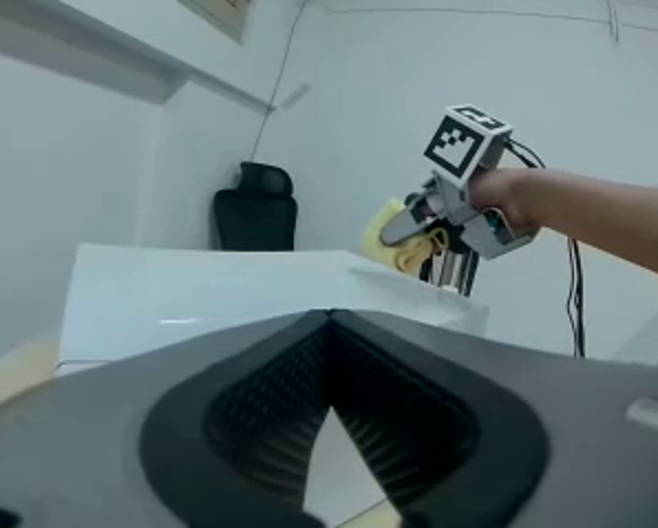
1. the depth at pixel (612,193)? Report lengths in millimetres. A rough figure will do. Digits only.
274
2. What distance separates pixel (458,303) from the camera? Report lengths in millimetres. A rough figure will do. Digits only.
435
3. which is nearer, the microwave @ (204,301) or pixel (588,120)
microwave @ (204,301)
4. Report the depth value at pixel (54,292). Report lengths in millimetres. A rough figure will do. Digits only.
976
5. ok so pixel (98,195) and pixel (294,98), which one is further away from the camera in this shot
pixel (294,98)
6. What depth does the camera see pixel (464,155) at? Report lengths in millimetres. A rough figure will do. Digits only.
323
7. What's the distance between pixel (54,292) and the microwave @ (204,301)? Report lengths in millimetres. A rough figure will do. Digits only.
1032
